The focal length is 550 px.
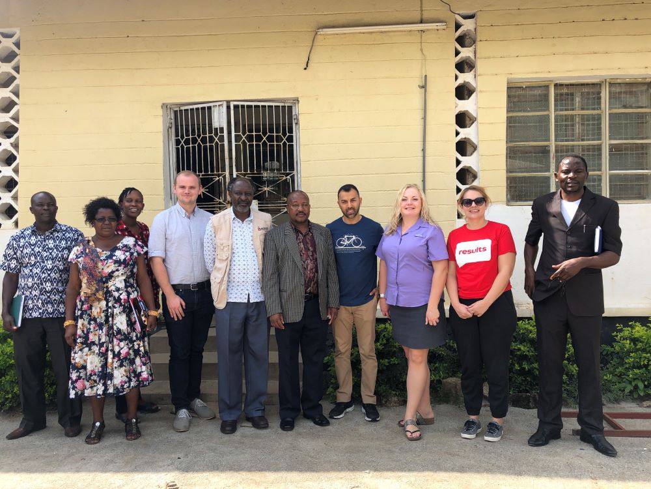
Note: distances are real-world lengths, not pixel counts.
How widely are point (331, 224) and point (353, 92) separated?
1.86 m

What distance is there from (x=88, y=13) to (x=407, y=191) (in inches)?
166

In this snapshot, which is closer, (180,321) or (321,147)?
(180,321)

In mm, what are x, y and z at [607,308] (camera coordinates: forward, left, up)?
(5473, -2832, -643)

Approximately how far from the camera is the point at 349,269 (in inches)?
173

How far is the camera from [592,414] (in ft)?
12.5

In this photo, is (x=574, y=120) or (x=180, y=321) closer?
(x=180, y=321)

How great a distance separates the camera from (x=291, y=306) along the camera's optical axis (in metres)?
4.16

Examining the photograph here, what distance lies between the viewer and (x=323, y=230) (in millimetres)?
4352

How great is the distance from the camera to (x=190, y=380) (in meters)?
4.58

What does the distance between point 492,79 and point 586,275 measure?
2671 mm

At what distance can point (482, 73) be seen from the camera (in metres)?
5.62

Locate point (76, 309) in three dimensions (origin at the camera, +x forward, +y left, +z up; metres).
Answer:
(4.05, 1.85, -0.48)

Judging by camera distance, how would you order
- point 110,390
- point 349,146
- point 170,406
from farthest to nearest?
point 349,146, point 170,406, point 110,390

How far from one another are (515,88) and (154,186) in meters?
4.00

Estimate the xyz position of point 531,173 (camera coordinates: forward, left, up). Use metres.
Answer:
(5.79, -2.19, 0.75)

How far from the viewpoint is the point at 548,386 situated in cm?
391

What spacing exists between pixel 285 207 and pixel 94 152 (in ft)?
7.07

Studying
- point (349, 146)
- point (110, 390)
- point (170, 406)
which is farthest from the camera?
point (349, 146)

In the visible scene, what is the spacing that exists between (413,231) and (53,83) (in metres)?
4.42

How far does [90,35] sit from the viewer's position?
5.90 m

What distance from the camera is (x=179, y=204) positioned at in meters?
4.36
